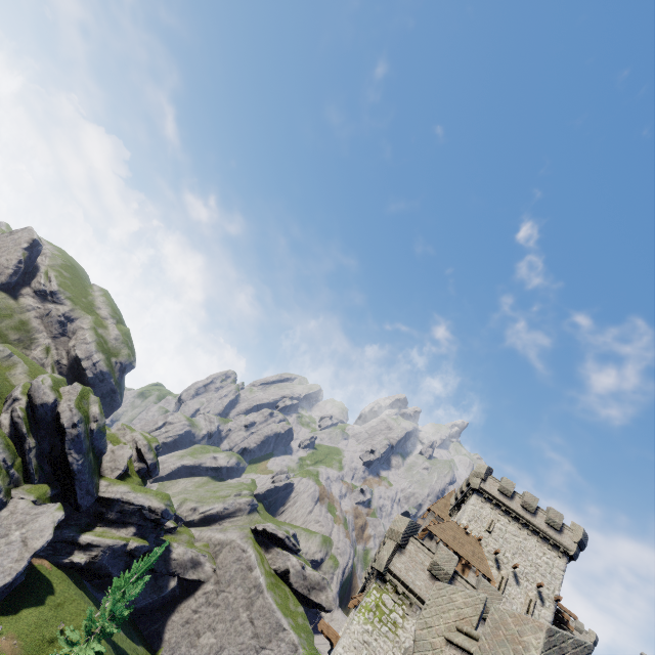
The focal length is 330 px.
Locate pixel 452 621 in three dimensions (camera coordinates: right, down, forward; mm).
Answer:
(3275, 7686, 8555)

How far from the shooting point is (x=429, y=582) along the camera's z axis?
21.7m

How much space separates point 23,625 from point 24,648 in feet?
7.63

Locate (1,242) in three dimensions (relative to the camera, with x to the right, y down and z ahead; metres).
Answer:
(-65.75, -17.24, 66.06)

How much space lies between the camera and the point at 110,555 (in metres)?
44.3

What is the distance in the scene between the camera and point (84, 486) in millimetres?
44438

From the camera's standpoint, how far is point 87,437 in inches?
1789

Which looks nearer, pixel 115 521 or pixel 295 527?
pixel 115 521

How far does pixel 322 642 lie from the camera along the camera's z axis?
5522 cm

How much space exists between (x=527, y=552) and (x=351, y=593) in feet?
202

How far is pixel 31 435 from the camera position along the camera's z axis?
4256cm

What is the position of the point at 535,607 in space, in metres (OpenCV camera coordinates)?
(19.42, 26.09, 30.53)

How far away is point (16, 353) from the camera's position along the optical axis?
53281mm

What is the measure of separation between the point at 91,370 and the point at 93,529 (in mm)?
30308

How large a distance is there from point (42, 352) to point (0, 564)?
40061 millimetres

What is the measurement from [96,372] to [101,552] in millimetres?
33521

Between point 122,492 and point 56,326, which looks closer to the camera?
point 122,492

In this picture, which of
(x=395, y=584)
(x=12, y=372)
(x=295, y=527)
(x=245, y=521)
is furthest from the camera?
(x=295, y=527)

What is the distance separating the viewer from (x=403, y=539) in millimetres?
23094

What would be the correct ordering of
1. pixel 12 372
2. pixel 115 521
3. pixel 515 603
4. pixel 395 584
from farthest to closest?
pixel 12 372 > pixel 115 521 > pixel 515 603 > pixel 395 584

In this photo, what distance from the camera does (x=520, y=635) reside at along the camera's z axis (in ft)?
22.2

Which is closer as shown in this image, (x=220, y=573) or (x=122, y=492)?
(x=122, y=492)

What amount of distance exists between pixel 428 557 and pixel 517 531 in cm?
1893
